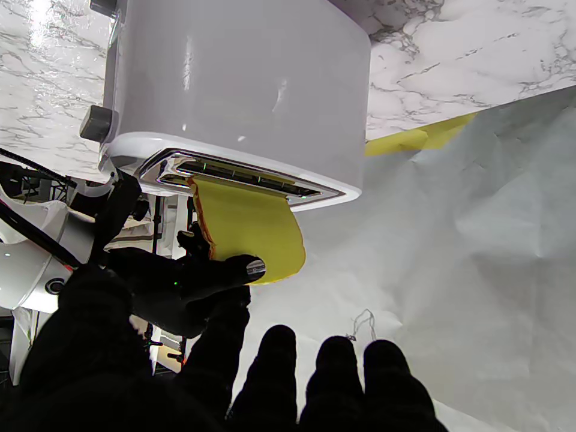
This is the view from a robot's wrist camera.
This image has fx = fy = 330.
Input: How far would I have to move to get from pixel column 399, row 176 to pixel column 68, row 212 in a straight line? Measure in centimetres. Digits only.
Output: 77.8
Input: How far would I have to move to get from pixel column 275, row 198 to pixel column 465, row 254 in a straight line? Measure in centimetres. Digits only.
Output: 62.1
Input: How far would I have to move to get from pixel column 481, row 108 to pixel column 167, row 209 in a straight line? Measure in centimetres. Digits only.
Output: 134.4
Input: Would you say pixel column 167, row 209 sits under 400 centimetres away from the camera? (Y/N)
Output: Y
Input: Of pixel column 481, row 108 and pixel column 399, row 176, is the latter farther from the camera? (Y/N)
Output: Y
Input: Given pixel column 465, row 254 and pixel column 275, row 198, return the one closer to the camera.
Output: pixel column 275, row 198
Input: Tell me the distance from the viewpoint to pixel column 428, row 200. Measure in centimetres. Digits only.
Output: 83.2
